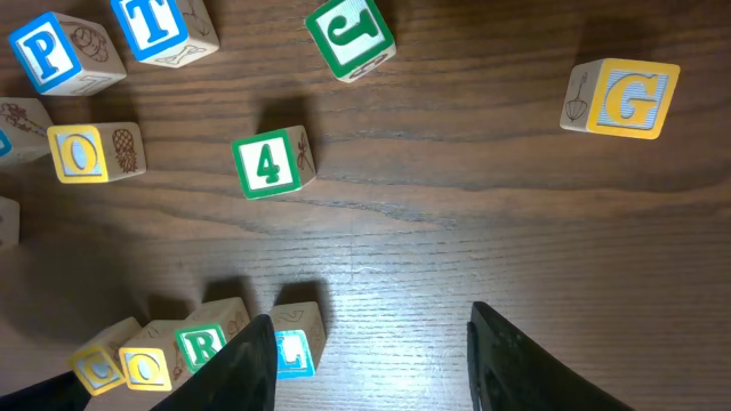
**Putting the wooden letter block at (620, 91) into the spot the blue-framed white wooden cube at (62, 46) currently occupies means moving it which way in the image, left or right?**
left

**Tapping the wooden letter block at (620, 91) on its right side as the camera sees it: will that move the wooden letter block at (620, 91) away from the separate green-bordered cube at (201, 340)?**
no

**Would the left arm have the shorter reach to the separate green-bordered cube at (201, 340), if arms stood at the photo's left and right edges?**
yes

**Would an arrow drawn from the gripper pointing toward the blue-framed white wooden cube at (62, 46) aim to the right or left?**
left

